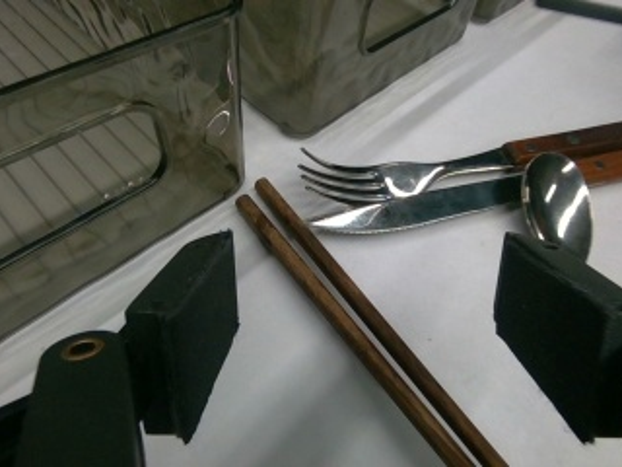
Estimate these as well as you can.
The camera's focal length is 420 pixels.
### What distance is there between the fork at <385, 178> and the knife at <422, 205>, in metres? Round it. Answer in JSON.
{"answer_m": 0.02}

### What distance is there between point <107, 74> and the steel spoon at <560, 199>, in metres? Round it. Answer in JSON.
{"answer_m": 0.17}

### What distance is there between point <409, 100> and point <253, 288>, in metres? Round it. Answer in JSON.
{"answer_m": 0.13}

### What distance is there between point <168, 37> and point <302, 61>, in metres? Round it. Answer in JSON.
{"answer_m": 0.07}

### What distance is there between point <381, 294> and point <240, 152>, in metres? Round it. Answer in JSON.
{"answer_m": 0.08}

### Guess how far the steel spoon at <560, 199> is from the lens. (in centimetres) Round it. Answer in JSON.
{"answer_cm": 17}

